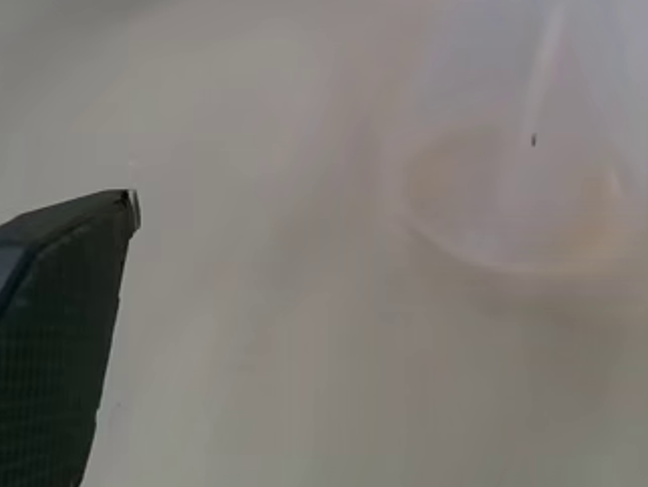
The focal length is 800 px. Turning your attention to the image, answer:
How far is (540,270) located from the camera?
24.6 cm

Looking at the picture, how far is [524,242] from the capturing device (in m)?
0.25

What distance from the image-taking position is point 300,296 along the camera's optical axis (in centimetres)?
23.8

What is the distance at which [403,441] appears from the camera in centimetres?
20.8

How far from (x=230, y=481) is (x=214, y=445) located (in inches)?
0.41

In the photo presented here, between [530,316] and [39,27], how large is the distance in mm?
234

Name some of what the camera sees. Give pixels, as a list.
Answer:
- bottle [558, 45]

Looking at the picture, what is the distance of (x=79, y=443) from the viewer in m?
0.08

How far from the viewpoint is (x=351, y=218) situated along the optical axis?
26.0 cm

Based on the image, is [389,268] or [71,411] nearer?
[71,411]

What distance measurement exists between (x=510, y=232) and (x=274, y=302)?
80 mm

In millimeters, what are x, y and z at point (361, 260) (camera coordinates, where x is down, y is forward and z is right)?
(5, 248, 12)

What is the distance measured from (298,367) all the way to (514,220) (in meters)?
0.09

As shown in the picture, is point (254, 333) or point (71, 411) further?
point (254, 333)

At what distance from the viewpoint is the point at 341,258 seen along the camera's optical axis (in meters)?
0.25

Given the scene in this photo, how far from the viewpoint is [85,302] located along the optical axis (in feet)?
0.28

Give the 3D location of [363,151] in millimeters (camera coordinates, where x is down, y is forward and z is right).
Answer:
(-33, 281, 14)
